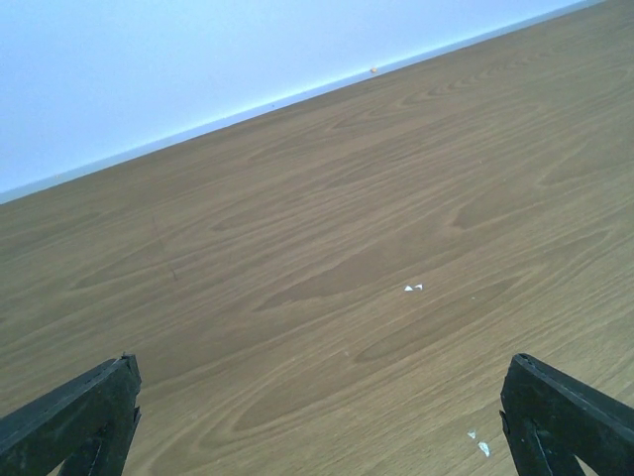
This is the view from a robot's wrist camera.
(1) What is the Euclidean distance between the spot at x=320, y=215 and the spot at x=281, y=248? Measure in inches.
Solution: 2.0 in
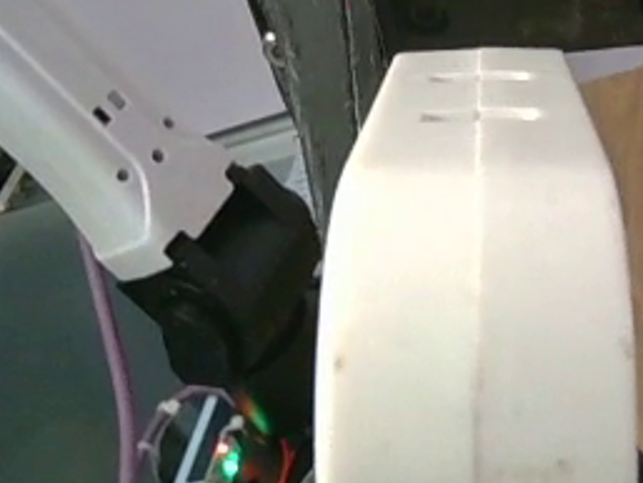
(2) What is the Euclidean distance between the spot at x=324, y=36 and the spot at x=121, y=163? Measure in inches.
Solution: 13.2 in
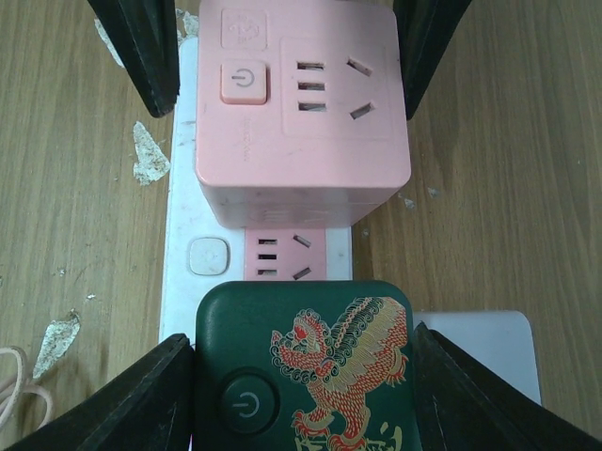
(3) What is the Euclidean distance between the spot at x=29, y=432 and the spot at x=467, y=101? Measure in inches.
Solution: 10.7 in
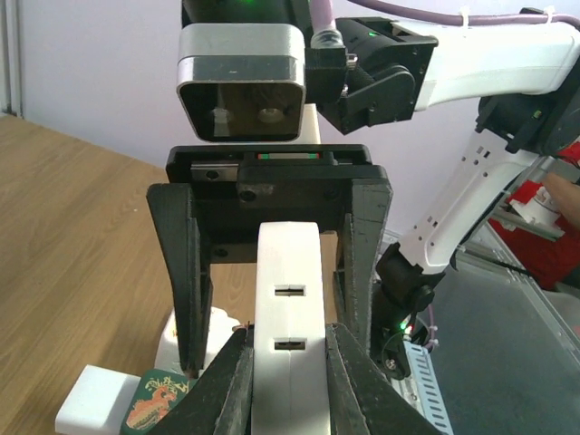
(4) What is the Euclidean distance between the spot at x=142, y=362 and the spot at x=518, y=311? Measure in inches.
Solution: 31.8 in
